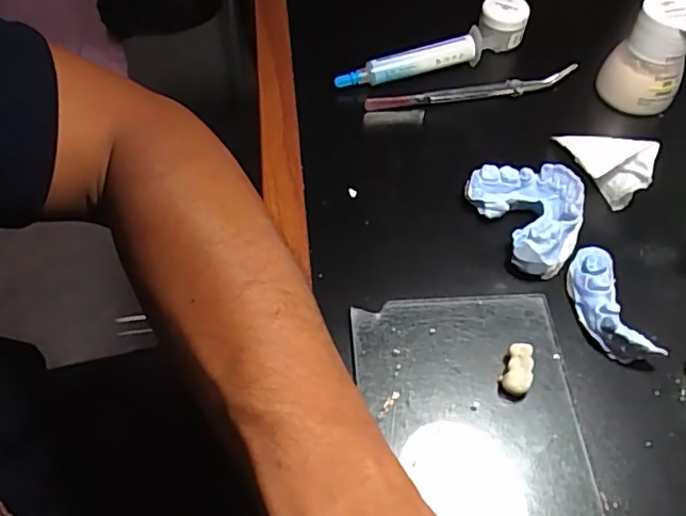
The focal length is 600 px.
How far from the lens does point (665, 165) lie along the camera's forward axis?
0.490m

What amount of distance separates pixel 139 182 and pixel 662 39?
0.314 meters

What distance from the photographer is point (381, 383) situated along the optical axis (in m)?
0.285

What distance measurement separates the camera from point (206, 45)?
1325 millimetres

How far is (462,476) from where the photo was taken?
0.264 meters

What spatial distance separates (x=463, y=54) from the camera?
407 millimetres

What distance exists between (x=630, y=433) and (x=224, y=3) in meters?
1.272

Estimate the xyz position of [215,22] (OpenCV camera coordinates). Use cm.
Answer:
(-27.6, -50.8, 130.9)

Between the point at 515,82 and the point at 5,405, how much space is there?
16.25 inches

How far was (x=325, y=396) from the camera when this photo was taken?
227 mm

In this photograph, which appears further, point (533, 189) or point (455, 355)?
point (533, 189)

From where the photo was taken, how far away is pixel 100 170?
0.985 feet

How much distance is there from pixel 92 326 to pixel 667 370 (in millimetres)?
1186

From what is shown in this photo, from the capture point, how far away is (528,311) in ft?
1.021

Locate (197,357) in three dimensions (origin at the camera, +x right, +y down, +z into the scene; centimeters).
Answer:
(-5.9, 4.0, 24.4)

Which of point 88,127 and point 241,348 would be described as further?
point 88,127

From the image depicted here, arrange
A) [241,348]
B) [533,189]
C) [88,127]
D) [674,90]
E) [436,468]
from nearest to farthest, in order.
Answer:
[241,348], [436,468], [88,127], [533,189], [674,90]

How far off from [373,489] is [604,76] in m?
0.325

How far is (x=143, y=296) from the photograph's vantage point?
274mm

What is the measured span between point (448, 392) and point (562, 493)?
6.3cm

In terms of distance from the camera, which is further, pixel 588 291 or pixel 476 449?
pixel 588 291

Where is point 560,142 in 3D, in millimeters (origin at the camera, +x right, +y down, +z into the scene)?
(134, -71, 372)

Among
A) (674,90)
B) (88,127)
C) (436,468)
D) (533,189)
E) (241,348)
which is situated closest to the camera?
(241,348)
